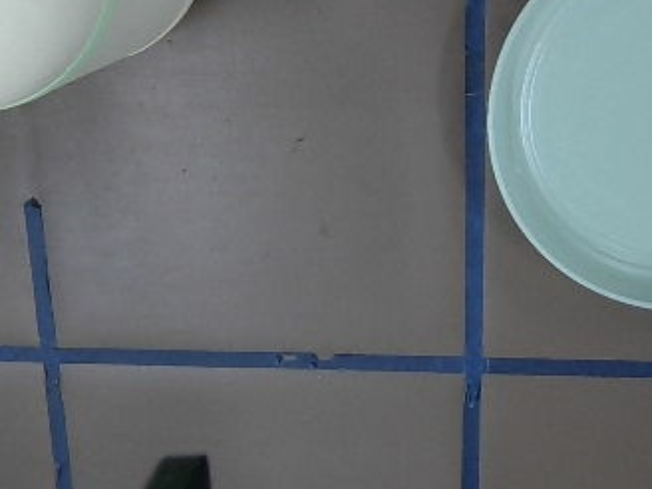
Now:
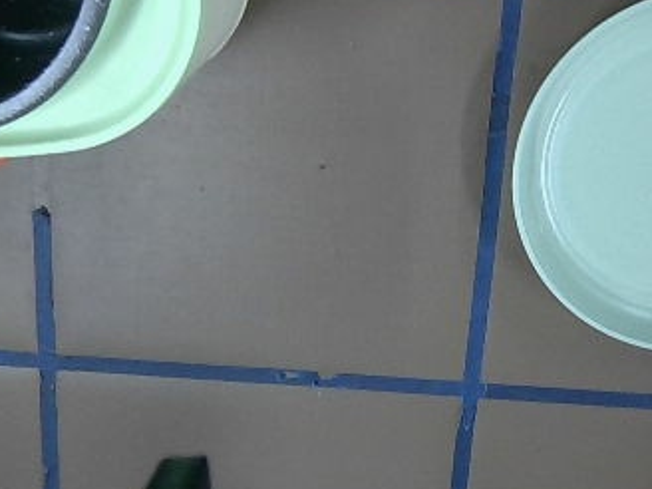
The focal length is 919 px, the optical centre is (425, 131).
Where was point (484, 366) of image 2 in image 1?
[484, 339]
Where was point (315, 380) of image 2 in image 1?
[313, 362]
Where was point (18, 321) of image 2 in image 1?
[19, 315]
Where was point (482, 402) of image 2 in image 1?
[485, 378]
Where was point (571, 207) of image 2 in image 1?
[556, 164]
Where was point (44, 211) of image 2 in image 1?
[34, 203]
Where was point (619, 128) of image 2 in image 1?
[598, 76]
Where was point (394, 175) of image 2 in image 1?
[373, 144]
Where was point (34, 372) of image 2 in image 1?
[38, 367]
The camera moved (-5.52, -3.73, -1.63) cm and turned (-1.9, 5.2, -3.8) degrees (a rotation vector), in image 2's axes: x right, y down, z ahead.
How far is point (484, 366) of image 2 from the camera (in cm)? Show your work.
Match in image 1: (484, 339)
Lens distortion: small
With the camera's turn undone = (484, 339) rotated by (1.9, -5.2, 3.8) degrees = (388, 308)
Disparity in x = 388 - 484 = -96 px
Pixels from centre = 388 - 425 = -37 px
Depth = (focal length × move right - pixels from centre × move ahead) / disparity = (919 × (-5.52) - (-37) × (-1.63)) / (-96) = (-5072.88 - 60.31) / (-96) = -5133.19 / (-96) = 53.5 cm
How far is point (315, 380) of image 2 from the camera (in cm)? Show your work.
Match in image 1: (313, 362)
Lens distortion: small
With the camera's turn undone = (313, 362) rotated by (1.9, -5.2, 3.8) degrees = (214, 323)
Disparity in x = 214 - 315 = -101 px
Pixels from centre = 214 - 425 = -211 px
Depth = (focal length × move right - pixels from centre × move ahead) / disparity = (919 × (-5.52) - (-211) × (-1.63)) / (-101) = (-5072.88 - 343.93) / (-101) = -5416.81 / (-101) = 53.6 cm
